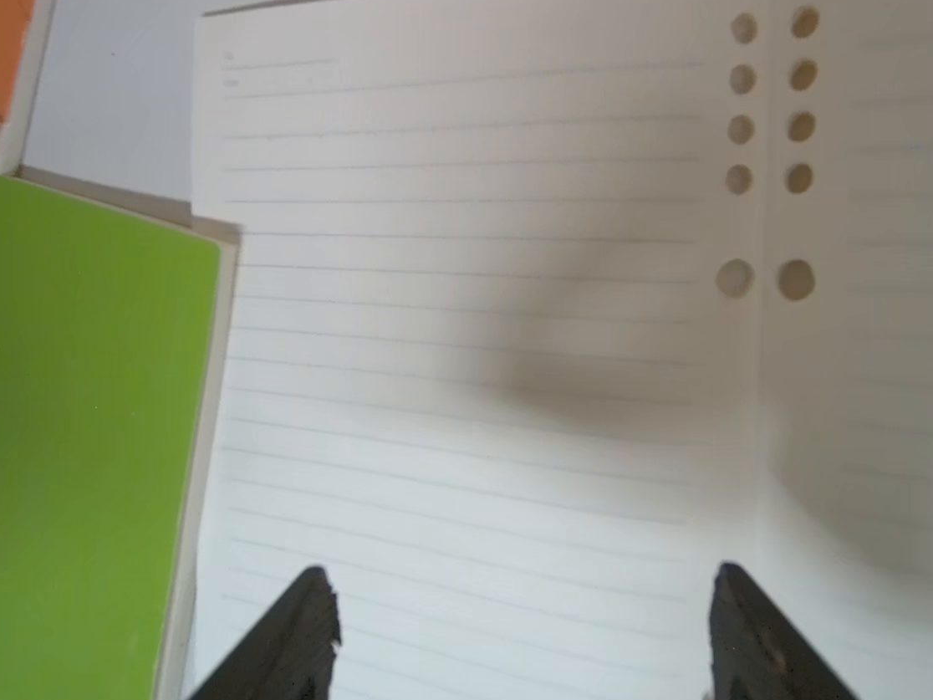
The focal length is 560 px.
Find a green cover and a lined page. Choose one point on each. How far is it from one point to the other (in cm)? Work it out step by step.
Green cover: at (50, 299), depth ≈ 17.7 cm
Lined page: at (462, 153), depth ≈ 14.1 cm
Offset in the image plane ≈ 13.7 cm
Depth offset = 17.7 - 14.1 = 3.6 cm
Straight-line distance = sqrt(offset in the image plane^2 + depth offset^2) = sqrt(13.7^2 + 3.6^2) = 14.2 cm
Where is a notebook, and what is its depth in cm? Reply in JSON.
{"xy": [802, 261], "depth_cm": 12.2}
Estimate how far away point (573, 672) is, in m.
0.137
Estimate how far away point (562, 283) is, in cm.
13.5
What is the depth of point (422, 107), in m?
0.143
